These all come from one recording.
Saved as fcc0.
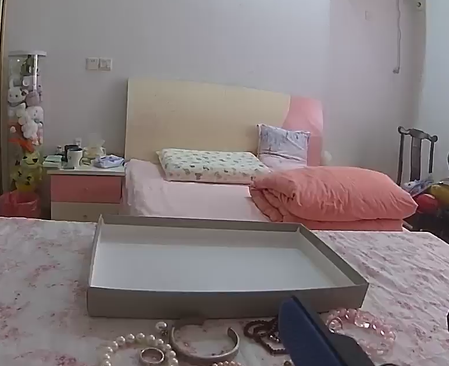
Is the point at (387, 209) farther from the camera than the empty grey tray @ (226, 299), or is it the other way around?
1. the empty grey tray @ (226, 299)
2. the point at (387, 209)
2
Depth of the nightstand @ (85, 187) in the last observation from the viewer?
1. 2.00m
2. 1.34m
1
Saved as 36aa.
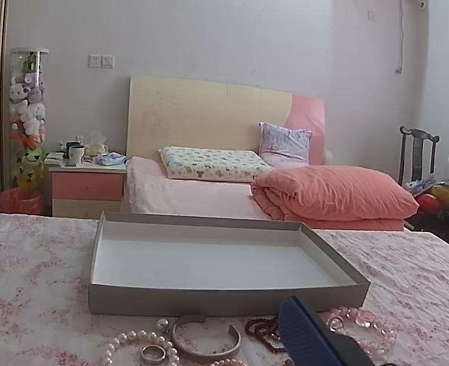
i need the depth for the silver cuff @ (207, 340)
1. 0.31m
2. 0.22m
1
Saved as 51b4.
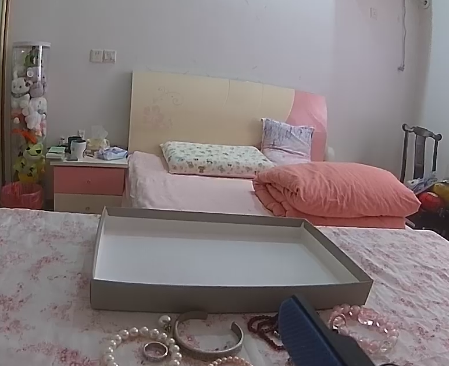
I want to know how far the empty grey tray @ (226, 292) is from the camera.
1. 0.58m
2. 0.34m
2
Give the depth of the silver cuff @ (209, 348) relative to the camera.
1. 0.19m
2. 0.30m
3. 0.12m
2
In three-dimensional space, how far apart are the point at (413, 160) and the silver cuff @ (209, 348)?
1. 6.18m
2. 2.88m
2
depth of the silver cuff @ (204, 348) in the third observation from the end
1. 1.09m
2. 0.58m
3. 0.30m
3
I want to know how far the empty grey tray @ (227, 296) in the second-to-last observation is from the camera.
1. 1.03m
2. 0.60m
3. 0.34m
3
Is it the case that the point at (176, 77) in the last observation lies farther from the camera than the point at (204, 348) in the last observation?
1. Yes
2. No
1
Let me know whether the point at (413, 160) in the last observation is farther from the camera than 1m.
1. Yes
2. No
1
